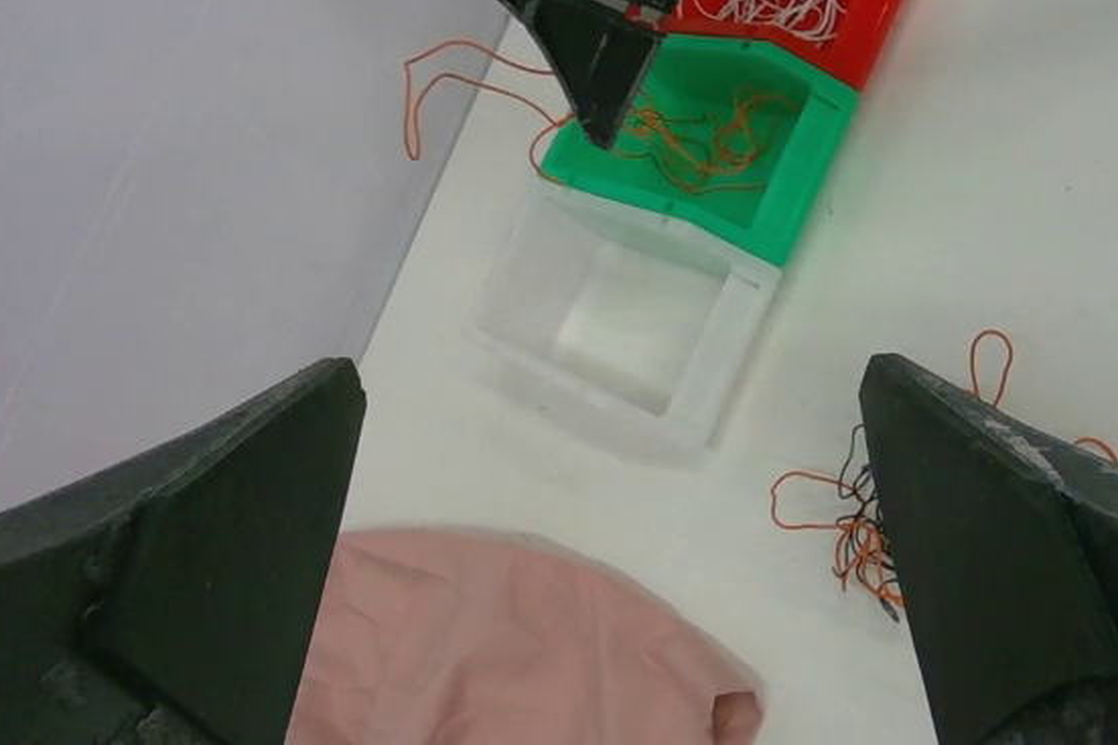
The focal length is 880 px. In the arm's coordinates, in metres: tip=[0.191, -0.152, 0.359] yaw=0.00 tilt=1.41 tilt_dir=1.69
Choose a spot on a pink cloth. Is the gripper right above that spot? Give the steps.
Pink cloth: at (490, 644)
Spot straight below the gripper: (1066, 586)
Offset right in the image ≈ -0.318 m
Offset up in the image ≈ -0.010 m
Image right, in the arm's axes = (cos(yaw), sin(yaw)) = (cos(0.00), sin(0.00)) = (1.000, 0.000)
Image up, in the arm's axes = (-sin(yaw), cos(yaw)) = (0.000, 1.000)
Move = offset right × image right + offset up × image up = -0.318 × (1.000, 0.000) + (-0.010) × (0.000, 1.000) = (-0.318, -0.010) m
Target = tip + move = (0.191, -0.152) + (-0.318, -0.010) = (-0.127, -0.162) m
Distance to move = √((-0.318)² + (-0.010)²) = 0.318 m
Lined up (within 0.02 m)? 0.318 ≥ 0.02, so no
